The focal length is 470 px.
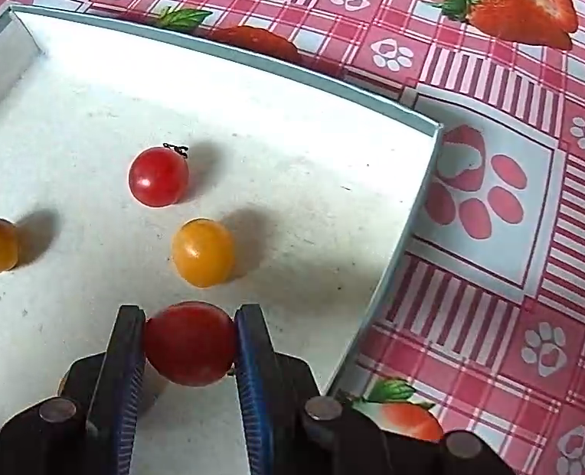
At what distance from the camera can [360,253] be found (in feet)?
0.52

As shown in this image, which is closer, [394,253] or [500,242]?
[394,253]

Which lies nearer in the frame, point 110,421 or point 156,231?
point 110,421

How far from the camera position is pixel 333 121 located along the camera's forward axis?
0.16 m

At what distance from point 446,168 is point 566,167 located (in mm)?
55

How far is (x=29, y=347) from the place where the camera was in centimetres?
15.1

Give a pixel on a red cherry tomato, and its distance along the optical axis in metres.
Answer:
(190, 342), 0.110 metres

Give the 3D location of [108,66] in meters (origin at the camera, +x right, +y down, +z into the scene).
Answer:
(-0.081, -0.078, 0.191)

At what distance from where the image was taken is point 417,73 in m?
0.19

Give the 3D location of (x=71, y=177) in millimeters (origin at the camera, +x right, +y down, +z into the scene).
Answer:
(-90, -24, 178)

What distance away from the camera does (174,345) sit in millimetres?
110

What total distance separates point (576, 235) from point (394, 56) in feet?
0.35

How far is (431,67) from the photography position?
0.625 feet

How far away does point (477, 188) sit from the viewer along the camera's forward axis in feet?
0.55

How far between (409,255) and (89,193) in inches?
4.87

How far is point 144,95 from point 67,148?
41 mm

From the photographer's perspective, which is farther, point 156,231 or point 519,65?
point 519,65

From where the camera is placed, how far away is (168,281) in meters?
0.16
